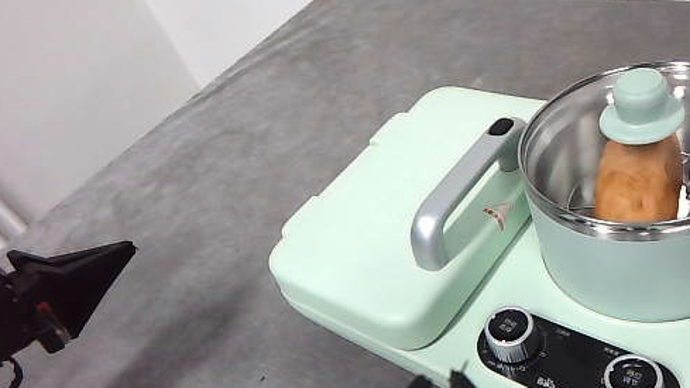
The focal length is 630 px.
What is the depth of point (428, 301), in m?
0.437
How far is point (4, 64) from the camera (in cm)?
134.1
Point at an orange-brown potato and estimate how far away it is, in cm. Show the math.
Pixel: (638, 182)
Edges: (597, 178), (680, 178)
Size in pixels = 680 - 597 = 83 px
Physical size ≈ 5.0 cm
Depth = focal length · physical size / size in pixels = 630 · 5.0 / 83 = 38.0 cm
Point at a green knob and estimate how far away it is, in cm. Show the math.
Pixel: (644, 114)
Edges: (642, 68), (642, 143)
Size in pixels = 143 - 68 = 75 px
Physical size ≈ 4.4 cm
Depth = focal length · physical size / size in pixels = 630 · 4.4 / 75 = 37.0 cm
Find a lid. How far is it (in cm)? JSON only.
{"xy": [343, 265], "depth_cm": 48.1}
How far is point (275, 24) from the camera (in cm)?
129.9
